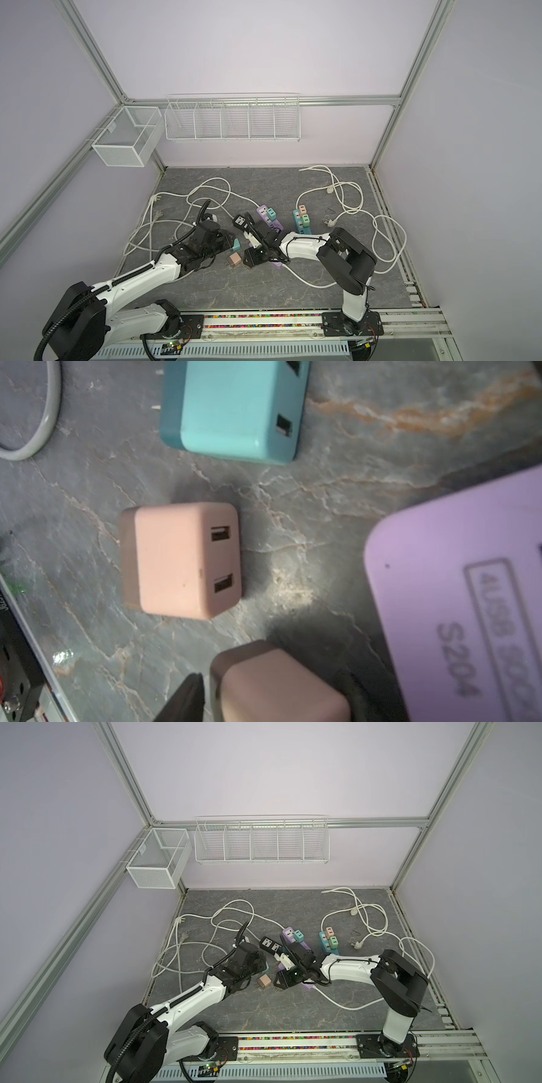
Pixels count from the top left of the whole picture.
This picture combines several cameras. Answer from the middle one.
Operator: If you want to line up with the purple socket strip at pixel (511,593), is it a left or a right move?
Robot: Hmm, right.
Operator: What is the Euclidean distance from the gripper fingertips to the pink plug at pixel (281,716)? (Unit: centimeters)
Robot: 2.7 centimeters away.
